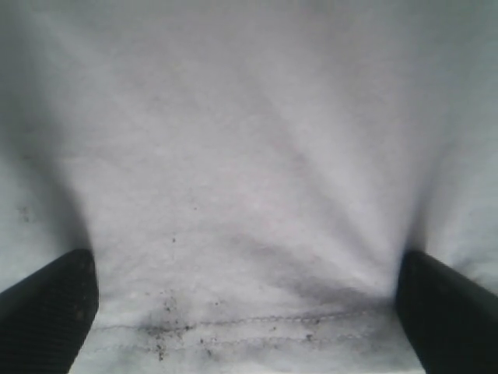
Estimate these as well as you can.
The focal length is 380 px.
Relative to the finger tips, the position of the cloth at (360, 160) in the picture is higher.
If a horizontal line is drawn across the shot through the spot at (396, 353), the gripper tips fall above it.
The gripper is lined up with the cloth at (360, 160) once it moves 3.1 cm right and 3.8 cm up.
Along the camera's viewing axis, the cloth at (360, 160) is 10.5 cm out.
